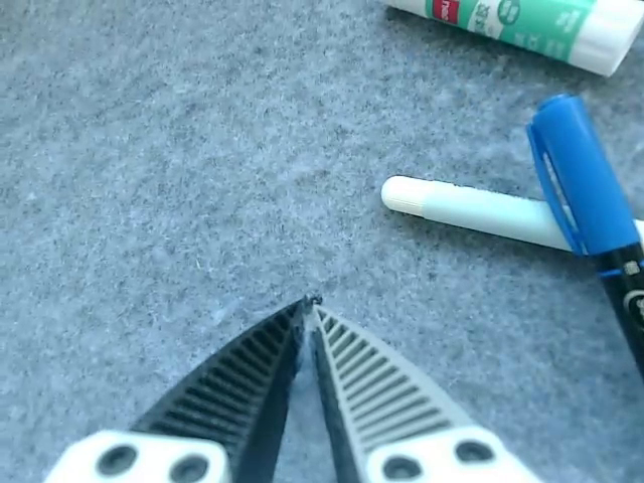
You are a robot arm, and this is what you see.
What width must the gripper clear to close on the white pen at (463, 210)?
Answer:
1.2cm
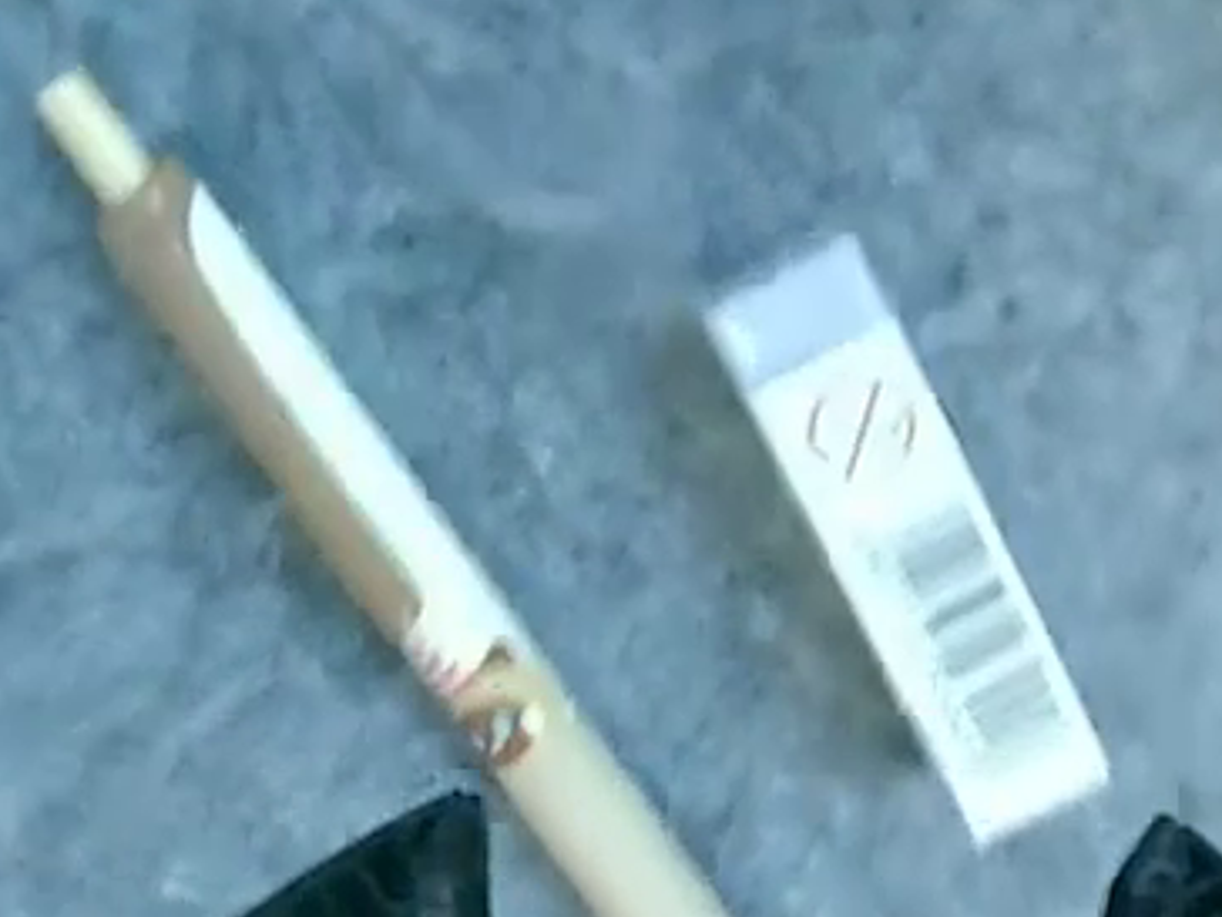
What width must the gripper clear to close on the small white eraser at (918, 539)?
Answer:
1.6cm
